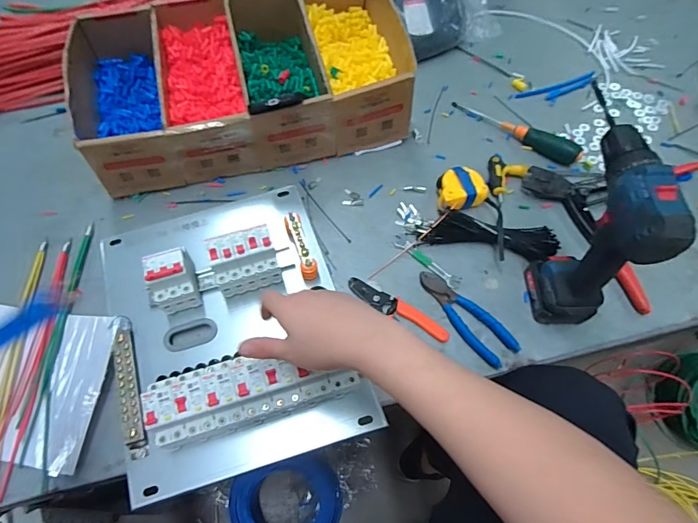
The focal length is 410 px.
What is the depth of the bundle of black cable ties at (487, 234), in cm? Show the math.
Edge pixels: (428, 227), (559, 249)
Physical size across the view ≈ 19.3 cm
Size in pixels = √((559 - 428)² + (249 - 227)²) = 133 px
Distance = focal length × physical size / size in pixels = 410 × 19.3 / 133 = 59.5 cm
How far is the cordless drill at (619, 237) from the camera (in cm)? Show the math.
Edge pixels: (607, 107), (533, 317)
Physical size across the view ≈ 26.6 cm
Size in pixels = √((607 - 533)² + (317 - 107)²) = 223 px
Distance = focal length × physical size / size in pixels = 410 × 26.6 / 223 = 48.9 cm
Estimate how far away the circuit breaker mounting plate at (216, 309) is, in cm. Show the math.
Edge pixels: (127, 488), (380, 404)
Physical size across the view ≈ 35.7 cm
Size in pixels = √((380 - 127)² + (488 - 404)²) = 267 px
Distance = focal length × physical size / size in pixels = 410 × 35.7 / 267 = 54.8 cm
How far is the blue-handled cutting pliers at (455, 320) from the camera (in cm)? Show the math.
Edge pixels: (419, 279), (502, 362)
Physical size across the view ≈ 16.0 cm
Size in pixels = √((502 - 419)² + (362 - 279)²) = 117 px
Distance = focal length × physical size / size in pixels = 410 × 16.0 / 117 = 56.1 cm
